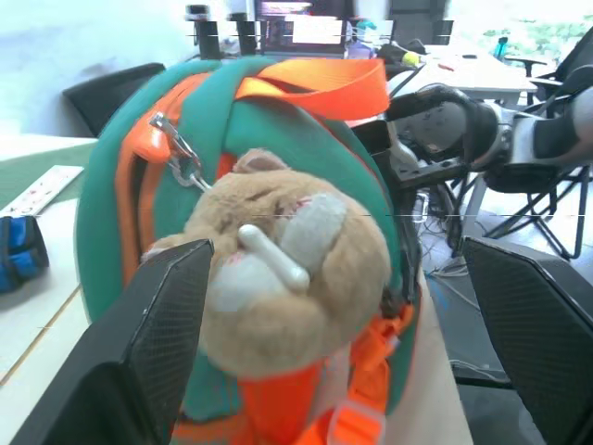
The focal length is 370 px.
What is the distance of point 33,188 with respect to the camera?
0.586m

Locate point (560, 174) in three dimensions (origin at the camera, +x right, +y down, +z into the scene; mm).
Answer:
(240, -45, 328)

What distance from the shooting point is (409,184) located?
10.56 inches

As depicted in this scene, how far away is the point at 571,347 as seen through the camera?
0.206ft

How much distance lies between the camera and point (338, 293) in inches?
4.68

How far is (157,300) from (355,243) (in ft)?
0.237

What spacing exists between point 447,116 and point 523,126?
91mm

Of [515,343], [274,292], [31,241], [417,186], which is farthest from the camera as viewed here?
[31,241]

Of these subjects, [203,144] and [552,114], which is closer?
[203,144]

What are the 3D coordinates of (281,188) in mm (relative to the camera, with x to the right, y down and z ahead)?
(-5, -13, 131)

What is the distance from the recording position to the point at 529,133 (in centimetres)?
32.6

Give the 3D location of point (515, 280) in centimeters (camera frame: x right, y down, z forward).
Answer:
(4.8, 1.2, 7.9)

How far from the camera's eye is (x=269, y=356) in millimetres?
113

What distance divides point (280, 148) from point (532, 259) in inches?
4.60

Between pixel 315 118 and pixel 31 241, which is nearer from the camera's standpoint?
pixel 315 118

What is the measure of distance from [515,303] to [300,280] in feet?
0.192

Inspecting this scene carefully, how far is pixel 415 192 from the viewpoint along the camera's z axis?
0.899 feet

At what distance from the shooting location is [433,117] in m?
0.295

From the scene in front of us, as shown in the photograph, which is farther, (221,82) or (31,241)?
(31,241)

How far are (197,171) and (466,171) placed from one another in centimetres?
23.0

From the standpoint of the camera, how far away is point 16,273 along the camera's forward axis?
41.0cm

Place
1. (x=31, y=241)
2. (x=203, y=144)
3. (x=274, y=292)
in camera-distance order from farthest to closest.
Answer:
(x=31, y=241)
(x=203, y=144)
(x=274, y=292)
